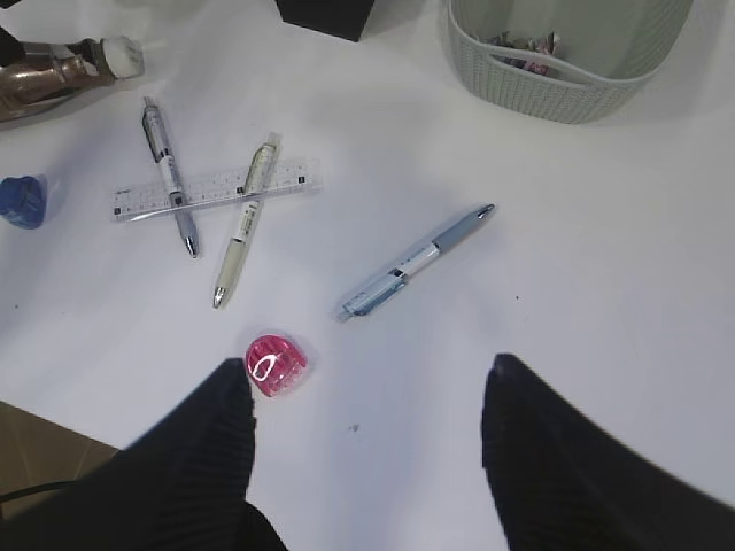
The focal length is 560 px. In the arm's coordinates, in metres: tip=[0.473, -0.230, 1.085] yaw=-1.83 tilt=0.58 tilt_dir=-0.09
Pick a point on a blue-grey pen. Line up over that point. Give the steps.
Blue-grey pen: pixel (386, 287)
Spot straight below the gripper: (402, 346)
Gap right in the picture ≈ -0.011 m
Gap up in the picture ≈ 0.044 m
Picture right, in the arm's axes = (cos(yaw), sin(yaw)) = (cos(-1.83), sin(-1.83)) = (-0.256, -0.967)
Picture up, in the arm's axes = (-sin(yaw), cos(yaw)) = (0.967, -0.256)
Move = gap right × picture right + gap up × picture up = -0.011 × (-0.256, -0.967) + 0.044 × (0.967, -0.256) = (0.045, -0.001) m
Goal = tip + move = (0.473, -0.230) + (0.045, -0.001) = (0.518, -0.231) m
Distance to move = √(0.045² + (-0.001)²) = 0.045 m
Already lined up (within 0.02 m)? 0.045 ≥ 0.02, so no
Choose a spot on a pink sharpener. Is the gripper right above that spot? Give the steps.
Pink sharpener: pixel (273, 361)
Spot straight below the gripper: (402, 346)
Gap right in the picture ≈ -0.092 m
Gap up in the picture ≈ -0.009 m
Picture right, in the arm's axes = (cos(yaw), sin(yaw)) = (cos(-1.83), sin(-1.83)) = (-0.256, -0.967)
Picture up, in the arm's axes = (-sin(yaw), cos(yaw)) = (0.967, -0.256)
Move = gap right × picture right + gap up × picture up = -0.092 × (-0.256, -0.967) + (-0.009) × (0.967, -0.256) = (0.015, 0.091) m
Goal = tip + move = (0.473, -0.230) + (0.015, 0.091) = (0.488, -0.139) m
Distance to move = √(0.015² + 0.091²) = 0.092 m
Lined up (within 0.02 m)? 0.092 ≥ 0.02, so no
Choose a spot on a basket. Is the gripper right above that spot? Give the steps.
Basket: pixel (616, 40)
Spot straight below the gripper: (402, 346)
Gap right in the picture ≈ 0.176 m
Gap up in the picture ≈ 0.241 m
Picture right, in the arm's axes = (cos(yaw), sin(yaw)) = (cos(-1.83), sin(-1.83)) = (-0.256, -0.967)
Picture up, in the arm's axes = (-sin(yaw), cos(yaw)) = (0.967, -0.256)
Move = gap right × picture right + gap up × picture up = 0.176 × (-0.256, -0.967) + 0.241 × (0.967, -0.256) = (0.188, -0.232) m
Goal = tip + move = (0.473, -0.230) + (0.188, -0.232) = (0.661, -0.462) m
Distance to move = √(0.188² + (-0.232)²) = 0.299 m
Lined up (within 0.02 m)? 0.299 ≥ 0.02, so no
